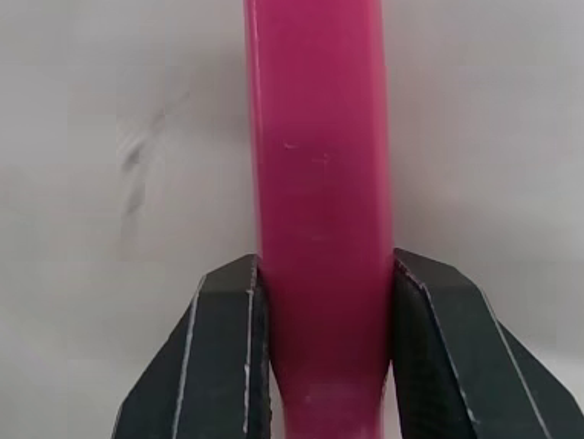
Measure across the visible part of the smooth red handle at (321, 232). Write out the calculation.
True size ≈ 1.9 cm
Edges: (259, 236), (391, 229)
Apparent size = √((391 − 259)² + (236 − 229)²) = 132 px
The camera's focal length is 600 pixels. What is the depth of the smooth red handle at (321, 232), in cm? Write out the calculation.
Distance = focal length × true size ÷ apparent size = 600 × 1.9 ÷ 132 = 8.6 cm
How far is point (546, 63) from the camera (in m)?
0.094
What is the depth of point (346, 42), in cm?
8.4
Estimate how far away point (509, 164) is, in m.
0.094
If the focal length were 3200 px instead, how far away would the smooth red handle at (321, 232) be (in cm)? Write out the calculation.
Distance = focal length × true size ÷ apparent size = 3200 × 1.9 ÷ 132 = 46.1 cm
